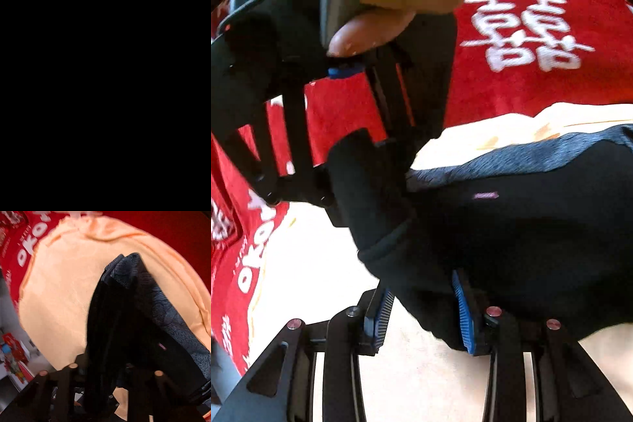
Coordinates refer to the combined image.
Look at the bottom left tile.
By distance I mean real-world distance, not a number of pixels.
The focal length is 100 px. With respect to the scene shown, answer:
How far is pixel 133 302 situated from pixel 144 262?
0.229 ft

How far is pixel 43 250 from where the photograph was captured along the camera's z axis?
0.557 ft

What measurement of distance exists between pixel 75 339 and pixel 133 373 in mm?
149

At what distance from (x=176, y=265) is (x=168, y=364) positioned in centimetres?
15.8

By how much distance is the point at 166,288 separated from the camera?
128 mm

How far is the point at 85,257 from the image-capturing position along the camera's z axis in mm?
149

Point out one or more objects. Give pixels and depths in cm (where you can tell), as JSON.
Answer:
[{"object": "pants", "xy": [127, 333]}, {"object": "cream cloth", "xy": [70, 292], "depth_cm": 17.1}]

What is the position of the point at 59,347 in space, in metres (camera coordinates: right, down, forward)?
(-0.110, 0.073, 0.215)

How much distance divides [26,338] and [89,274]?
153.6 centimetres

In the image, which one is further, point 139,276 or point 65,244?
point 65,244

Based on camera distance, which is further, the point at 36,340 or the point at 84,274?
the point at 36,340

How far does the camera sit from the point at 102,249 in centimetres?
13.9

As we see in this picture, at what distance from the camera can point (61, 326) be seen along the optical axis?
0.640 feet

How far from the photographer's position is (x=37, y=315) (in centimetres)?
21.8

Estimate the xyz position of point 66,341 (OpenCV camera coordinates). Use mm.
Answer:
(-86, 55, 202)

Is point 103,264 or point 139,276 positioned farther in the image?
point 103,264

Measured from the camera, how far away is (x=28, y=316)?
0.239m

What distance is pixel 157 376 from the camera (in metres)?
0.060
